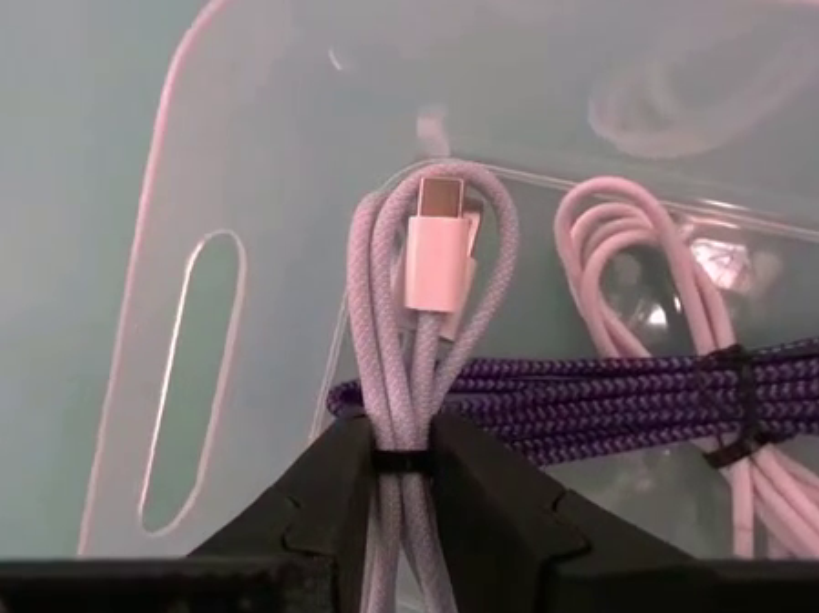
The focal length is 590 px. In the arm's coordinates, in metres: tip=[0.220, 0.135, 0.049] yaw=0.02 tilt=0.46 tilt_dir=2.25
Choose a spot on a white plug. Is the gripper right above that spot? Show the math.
White plug: at (438, 258)
Where the gripper would land: (402, 437)
Gap right in the image ≈ 0.007 m
Gap up in the image ≈ 0.034 m
Image right, in the arm's axes = (cos(yaw), sin(yaw)) = (cos(0.02), sin(0.02)) = (1.000, 0.020)
Image up, in the arm's axes = (-sin(yaw), cos(yaw)) = (-0.020, 1.000)
Move = gap right · image right + gap up · image up = 0.007 · (1.000, 0.020) + 0.034 · (-0.020, 1.000) = (0.006, 0.034) m
Target = tip + move = (0.220, 0.135) + (0.006, 0.034) = (0.226, 0.169) m
Distance to move = √(0.006² + 0.034²) = 0.035 m
Lined up (within 0.02 m)? 0.035 ≥ 0.02, so no
